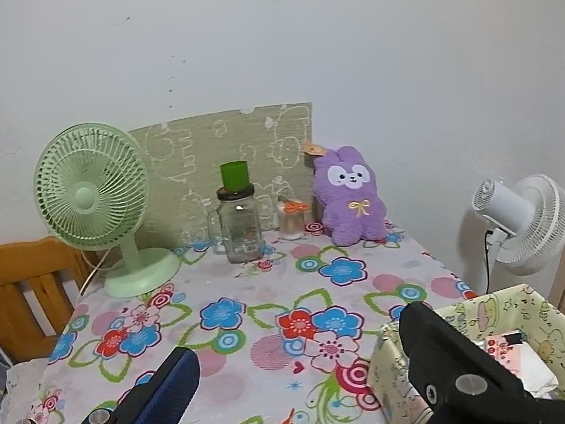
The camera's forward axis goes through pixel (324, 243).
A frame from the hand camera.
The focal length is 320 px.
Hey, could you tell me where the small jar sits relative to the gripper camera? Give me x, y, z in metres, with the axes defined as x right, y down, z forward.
-0.078, -0.082, 0.647

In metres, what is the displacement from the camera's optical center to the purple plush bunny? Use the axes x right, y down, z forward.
0.042, -0.125, 0.620

